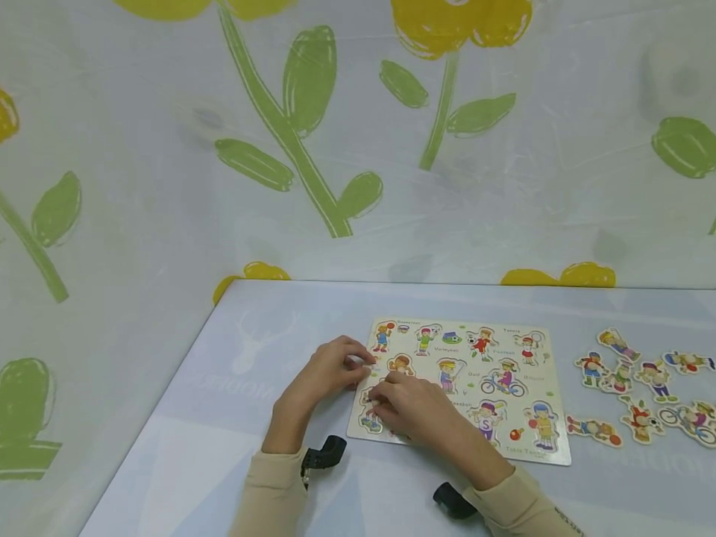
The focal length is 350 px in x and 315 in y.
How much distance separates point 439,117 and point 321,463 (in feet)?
1.69

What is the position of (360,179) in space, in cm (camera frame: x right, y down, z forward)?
(0.4, -15.4, 54.8)

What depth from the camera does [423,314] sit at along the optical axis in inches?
24.40

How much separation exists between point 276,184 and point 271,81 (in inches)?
6.57

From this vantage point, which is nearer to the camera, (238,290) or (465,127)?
(465,127)

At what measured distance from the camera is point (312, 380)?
18.46 inches

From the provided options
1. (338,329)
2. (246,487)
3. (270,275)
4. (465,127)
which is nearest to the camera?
(246,487)

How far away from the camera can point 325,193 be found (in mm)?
574

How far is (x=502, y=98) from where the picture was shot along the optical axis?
422 mm

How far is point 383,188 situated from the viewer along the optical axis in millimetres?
554

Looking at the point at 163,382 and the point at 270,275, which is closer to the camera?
the point at 163,382

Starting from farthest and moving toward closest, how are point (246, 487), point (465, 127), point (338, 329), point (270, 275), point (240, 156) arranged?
1. point (270, 275)
2. point (338, 329)
3. point (240, 156)
4. point (465, 127)
5. point (246, 487)

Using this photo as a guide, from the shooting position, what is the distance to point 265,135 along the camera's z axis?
52.0 centimetres

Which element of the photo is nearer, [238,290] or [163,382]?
[163,382]

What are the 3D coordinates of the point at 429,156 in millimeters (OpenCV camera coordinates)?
(104, -181, 500)

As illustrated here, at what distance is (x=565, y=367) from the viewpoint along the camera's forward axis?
19.93 inches

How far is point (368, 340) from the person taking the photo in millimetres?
602

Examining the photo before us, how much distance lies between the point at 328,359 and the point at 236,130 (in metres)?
0.38

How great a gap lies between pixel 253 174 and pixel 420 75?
30.1 cm

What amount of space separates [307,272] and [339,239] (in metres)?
0.12

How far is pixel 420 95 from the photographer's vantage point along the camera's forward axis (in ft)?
1.46

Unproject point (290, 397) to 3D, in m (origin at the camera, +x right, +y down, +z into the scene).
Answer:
(-0.084, 0.182, 0.455)

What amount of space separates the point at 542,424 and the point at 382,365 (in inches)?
9.63
